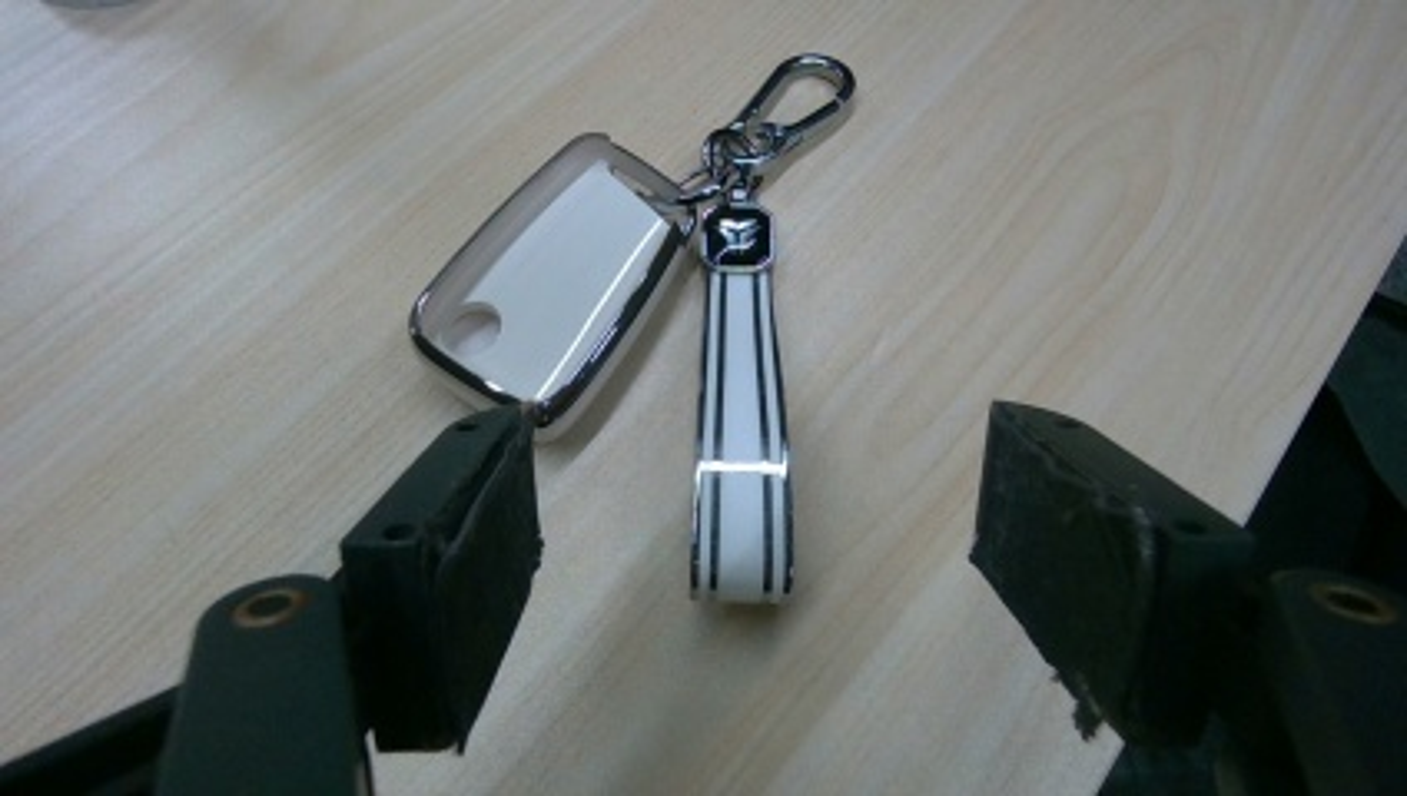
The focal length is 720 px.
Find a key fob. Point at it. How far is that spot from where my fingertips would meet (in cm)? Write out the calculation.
Where the fingertips would meet: pixel (765, 446), depth ≈ 11.4 cm
Key fob: pixel (529, 313), depth ≈ 14.8 cm
Forward = object depth - fingertip depth = 14.8 - 11.4 = 3.4 cm
Right of the fingertips ≈ -4.5 cm
Down from the fingertips ≈ -2.5 cm
Distance = √(forward² + right² + down²) = √(3.4² + (-4.5)² + (-2.5)²) = 6.2 cm
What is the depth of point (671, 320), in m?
0.162
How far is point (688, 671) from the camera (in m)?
0.132
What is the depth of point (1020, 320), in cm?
16.2
